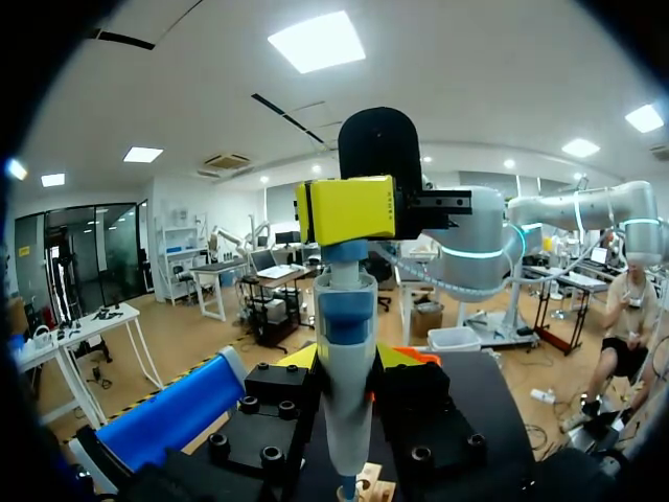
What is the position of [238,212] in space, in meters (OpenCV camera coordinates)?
(-2.866, -1.310, 5.408)

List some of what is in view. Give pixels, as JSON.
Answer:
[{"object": "pipette", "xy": [345, 387]}]

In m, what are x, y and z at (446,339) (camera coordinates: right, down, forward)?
(0.889, 0.683, 1.713)

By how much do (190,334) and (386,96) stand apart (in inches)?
145.47

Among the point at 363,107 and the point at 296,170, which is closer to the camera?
the point at 363,107

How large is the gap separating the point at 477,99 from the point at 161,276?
231.51 inches

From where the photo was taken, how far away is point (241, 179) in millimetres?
4505

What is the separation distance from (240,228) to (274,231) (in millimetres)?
1051

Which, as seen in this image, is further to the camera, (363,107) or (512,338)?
(363,107)

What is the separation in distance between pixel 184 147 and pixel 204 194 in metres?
2.115

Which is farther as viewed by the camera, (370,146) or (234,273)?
(234,273)

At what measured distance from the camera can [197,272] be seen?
2699mm

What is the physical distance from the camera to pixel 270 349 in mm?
2080

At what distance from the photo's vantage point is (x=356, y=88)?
5.700 feet

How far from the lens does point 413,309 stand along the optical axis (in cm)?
242.0

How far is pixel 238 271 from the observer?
476.4cm

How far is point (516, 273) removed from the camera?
1841 mm

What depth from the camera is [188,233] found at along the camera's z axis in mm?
3967
